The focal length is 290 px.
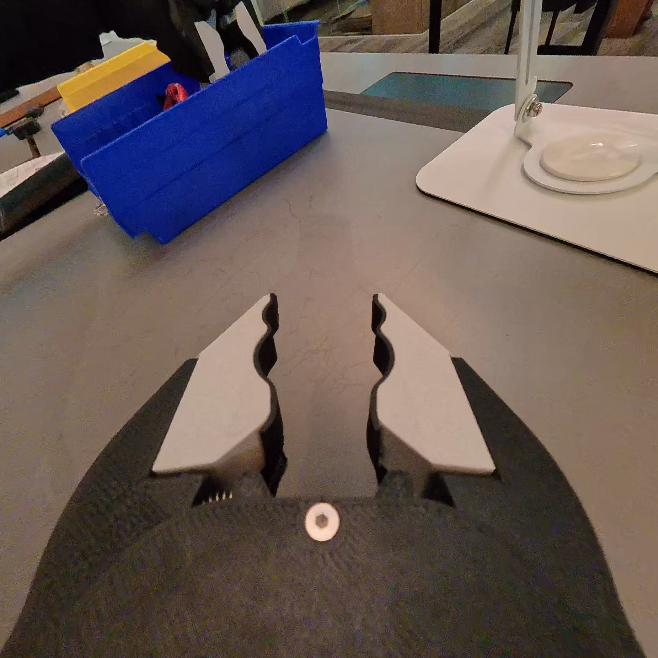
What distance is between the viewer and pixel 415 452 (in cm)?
6.6

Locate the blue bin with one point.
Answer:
(206, 149)

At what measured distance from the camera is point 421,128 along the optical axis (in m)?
0.33

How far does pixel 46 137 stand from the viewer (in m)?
0.86

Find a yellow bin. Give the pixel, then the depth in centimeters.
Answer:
(110,75), 56.8 centimeters

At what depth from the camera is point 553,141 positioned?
0.25m

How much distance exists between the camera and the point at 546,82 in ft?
1.04

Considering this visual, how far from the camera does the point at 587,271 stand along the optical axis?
18.6 centimetres

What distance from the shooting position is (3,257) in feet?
1.36

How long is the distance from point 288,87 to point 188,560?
1.338 feet

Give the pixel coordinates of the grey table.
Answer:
(317, 241)

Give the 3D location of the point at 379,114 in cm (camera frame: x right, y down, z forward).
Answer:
(6.6, -28.3, 37.4)

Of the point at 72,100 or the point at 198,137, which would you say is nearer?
the point at 198,137

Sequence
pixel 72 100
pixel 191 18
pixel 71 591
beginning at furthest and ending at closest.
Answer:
pixel 72 100, pixel 191 18, pixel 71 591

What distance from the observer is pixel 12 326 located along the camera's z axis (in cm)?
31.2

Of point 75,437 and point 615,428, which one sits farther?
point 75,437

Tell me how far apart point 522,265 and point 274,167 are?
1.013 feet

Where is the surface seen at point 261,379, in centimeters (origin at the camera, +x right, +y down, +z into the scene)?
(-2.0, 1.5, 8.4)

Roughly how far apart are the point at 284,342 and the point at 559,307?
18.0 cm

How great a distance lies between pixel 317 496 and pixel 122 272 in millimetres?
318
